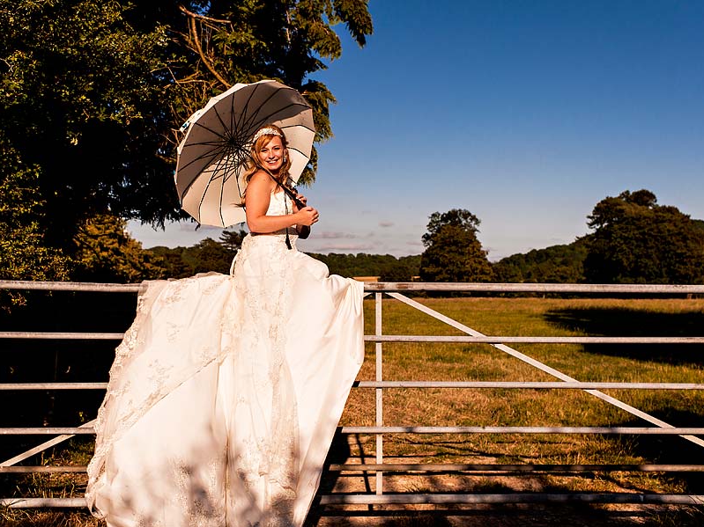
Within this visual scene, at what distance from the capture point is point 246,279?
10.3 ft

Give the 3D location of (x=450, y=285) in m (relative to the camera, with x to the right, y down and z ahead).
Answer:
(0.64, 0.14, 3.31)

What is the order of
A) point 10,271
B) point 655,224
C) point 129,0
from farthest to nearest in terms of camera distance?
point 655,224, point 129,0, point 10,271

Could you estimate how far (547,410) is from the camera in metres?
7.30

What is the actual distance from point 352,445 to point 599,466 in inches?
120

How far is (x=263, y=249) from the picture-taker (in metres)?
3.20

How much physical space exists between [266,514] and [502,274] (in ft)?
213

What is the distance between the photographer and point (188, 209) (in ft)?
12.1

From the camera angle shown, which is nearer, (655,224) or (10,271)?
(10,271)

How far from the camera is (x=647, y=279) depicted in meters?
51.7

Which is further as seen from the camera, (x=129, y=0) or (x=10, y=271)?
(x=129, y=0)

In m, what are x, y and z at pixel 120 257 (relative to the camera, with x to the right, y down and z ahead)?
(-6.94, -0.18, 15.30)

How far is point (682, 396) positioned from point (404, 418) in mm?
4832

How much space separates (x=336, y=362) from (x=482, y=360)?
9901 millimetres

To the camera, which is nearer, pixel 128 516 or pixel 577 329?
pixel 128 516

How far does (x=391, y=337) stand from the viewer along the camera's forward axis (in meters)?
3.38

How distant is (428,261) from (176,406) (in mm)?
61073

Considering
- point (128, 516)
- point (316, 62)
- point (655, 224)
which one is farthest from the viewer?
point (655, 224)

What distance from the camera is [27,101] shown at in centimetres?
433

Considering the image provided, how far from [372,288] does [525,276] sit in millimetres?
75625

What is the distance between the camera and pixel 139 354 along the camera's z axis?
10.1 feet

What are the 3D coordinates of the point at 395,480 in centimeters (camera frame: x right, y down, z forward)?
(40, 201, 472)

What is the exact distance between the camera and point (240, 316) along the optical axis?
3134mm
